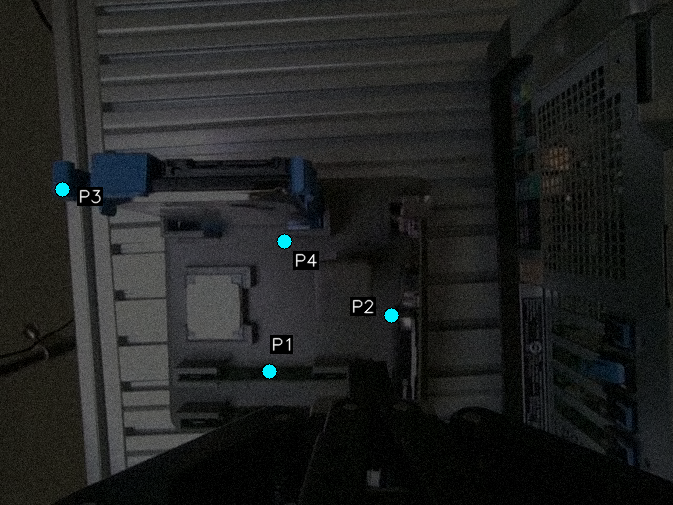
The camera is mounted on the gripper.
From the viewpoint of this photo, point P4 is 34.2 centimeters away.
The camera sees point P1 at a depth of 33.4 centimeters.
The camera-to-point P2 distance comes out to 34.2 centimeters.
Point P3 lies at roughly 18.3 centimeters from the camera.
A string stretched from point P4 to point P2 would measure 10.7 centimeters.
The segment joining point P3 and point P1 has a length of 20.6 centimeters.
